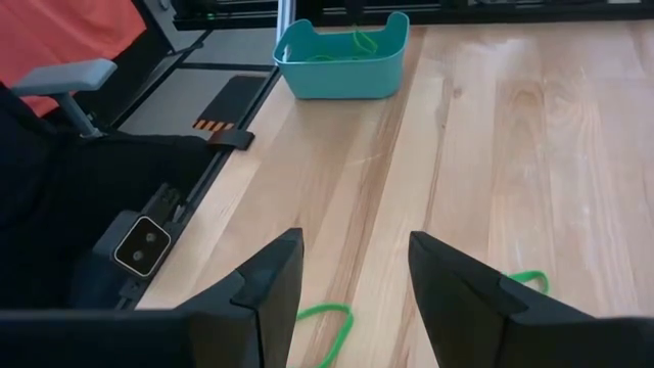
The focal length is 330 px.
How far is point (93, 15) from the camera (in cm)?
165.6
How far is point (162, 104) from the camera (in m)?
1.945
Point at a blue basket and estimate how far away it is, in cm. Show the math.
Pixel: (360, 73)
Endpoints: (278, 63), (403, 54)
Apparent size = sqrt((403 - 278)^2 + (63 - 54)^2) = 125 px
Physical size: about 13.6 cm
Distance from the camera = focal length * physical size / apparent size = 330 * 13.6 / 125 = 35.9 cm
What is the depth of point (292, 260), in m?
0.083
